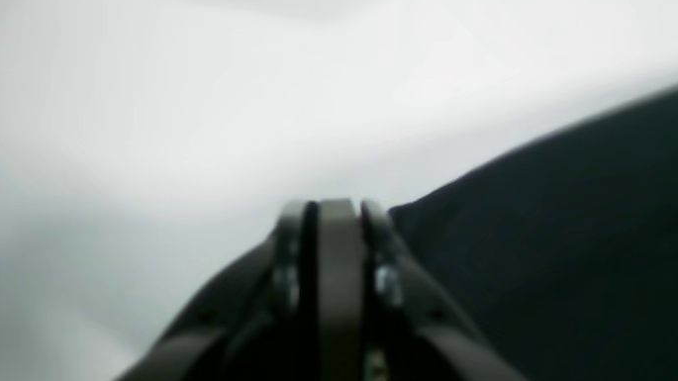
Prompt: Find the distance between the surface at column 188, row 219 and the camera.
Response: 23.2cm

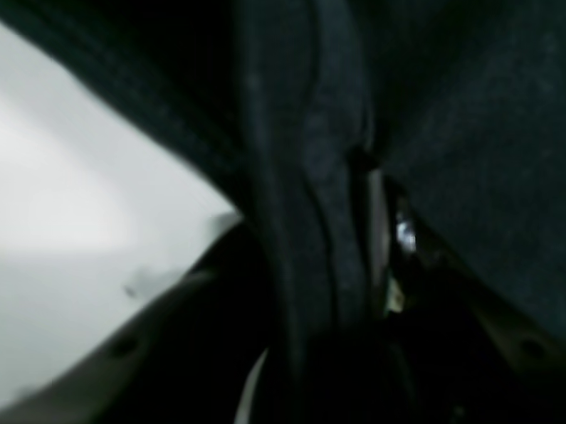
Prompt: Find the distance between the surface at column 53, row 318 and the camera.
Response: 14.1cm

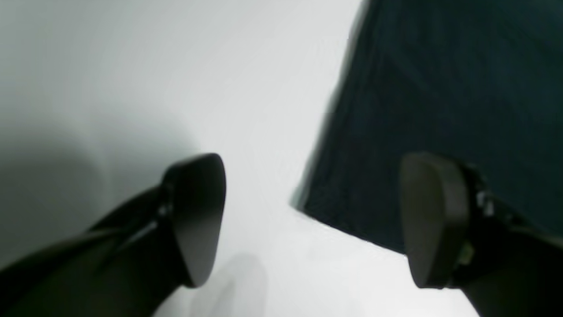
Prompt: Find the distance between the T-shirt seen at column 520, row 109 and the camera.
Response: 28.3cm

